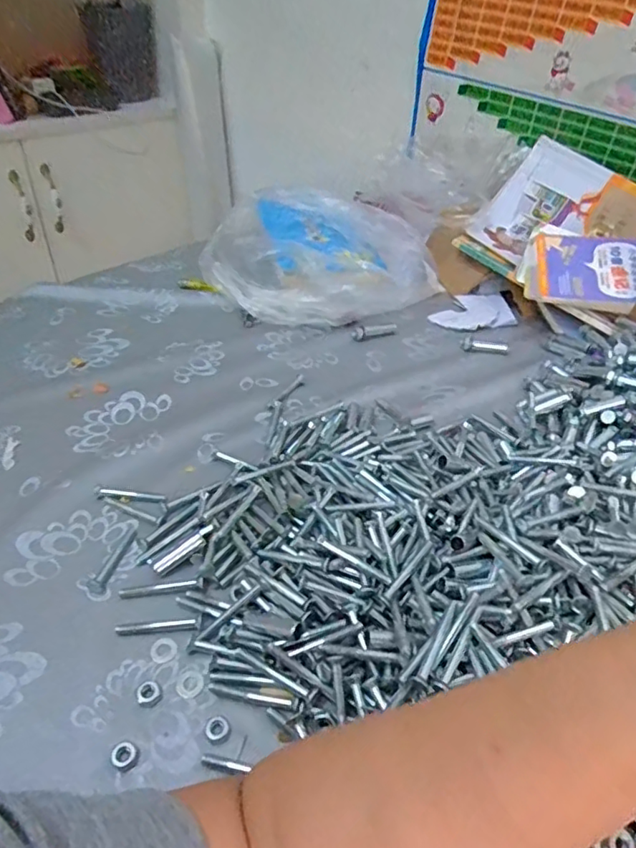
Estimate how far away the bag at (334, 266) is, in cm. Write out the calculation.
Edges: (199, 263), (432, 263)
Actual size ≈ 30.2 cm
Size in pixels = 432 − 199 = 233 px
Focal length ≈ 570 px
Depth = focal length × actual size / size in pixels = 570 × 30.2 / 233 = 73.9 cm
